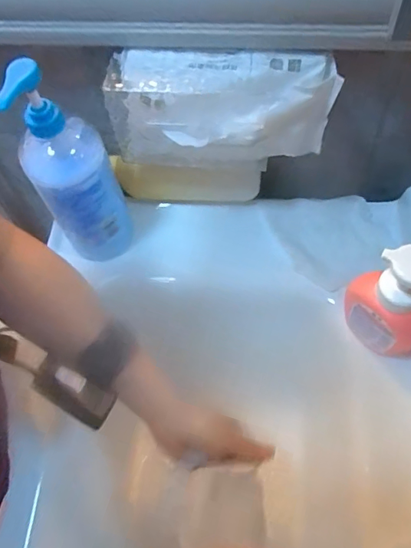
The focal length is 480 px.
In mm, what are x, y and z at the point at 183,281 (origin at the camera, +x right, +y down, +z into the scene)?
(-28, 11, 639)

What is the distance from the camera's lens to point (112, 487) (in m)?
0.54

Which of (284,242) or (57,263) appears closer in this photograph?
(57,263)

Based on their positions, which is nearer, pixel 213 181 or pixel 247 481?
pixel 247 481

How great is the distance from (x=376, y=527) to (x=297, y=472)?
0.10m

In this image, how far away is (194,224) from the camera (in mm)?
641

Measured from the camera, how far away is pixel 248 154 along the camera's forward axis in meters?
0.54

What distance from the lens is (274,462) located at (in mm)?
582

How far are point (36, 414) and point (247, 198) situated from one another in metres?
0.37

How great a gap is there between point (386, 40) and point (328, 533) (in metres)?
0.51

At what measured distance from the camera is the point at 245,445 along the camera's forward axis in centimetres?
45.5

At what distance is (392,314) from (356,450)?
0.17 meters

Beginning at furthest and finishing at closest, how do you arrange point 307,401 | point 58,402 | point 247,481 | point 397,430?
1. point 307,401
2. point 397,430
3. point 247,481
4. point 58,402

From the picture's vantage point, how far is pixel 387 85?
1.743 ft

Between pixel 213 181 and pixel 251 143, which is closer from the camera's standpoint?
pixel 251 143

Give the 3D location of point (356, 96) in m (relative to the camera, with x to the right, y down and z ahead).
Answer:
(0.176, -0.206, 0.555)

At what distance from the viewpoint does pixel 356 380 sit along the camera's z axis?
21.89 inches

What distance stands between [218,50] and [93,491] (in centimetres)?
49.3

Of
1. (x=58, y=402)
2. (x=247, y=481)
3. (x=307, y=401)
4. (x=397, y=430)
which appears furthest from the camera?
(x=307, y=401)

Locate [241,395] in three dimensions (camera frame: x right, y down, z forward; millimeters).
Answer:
(47, 156, 613)

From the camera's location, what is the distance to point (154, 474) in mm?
545

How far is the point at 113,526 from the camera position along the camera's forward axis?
52.2 cm

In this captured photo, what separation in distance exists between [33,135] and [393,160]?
43.5 cm
